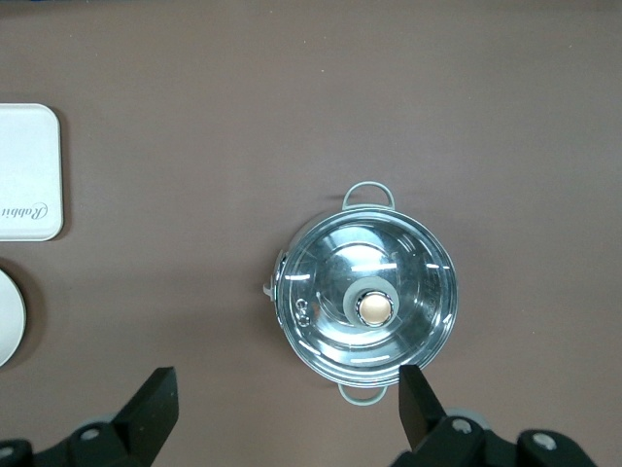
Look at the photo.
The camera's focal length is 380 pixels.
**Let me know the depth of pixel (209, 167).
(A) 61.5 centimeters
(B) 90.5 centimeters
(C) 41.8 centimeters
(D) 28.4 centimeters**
A

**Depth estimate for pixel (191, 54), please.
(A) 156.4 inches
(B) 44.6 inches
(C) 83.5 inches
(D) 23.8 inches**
D

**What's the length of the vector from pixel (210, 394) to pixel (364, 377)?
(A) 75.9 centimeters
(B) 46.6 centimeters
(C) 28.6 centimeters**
C

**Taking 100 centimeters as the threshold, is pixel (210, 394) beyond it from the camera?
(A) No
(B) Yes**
A

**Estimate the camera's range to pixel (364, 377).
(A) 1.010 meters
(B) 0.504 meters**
B

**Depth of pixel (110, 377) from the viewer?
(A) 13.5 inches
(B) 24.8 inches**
B

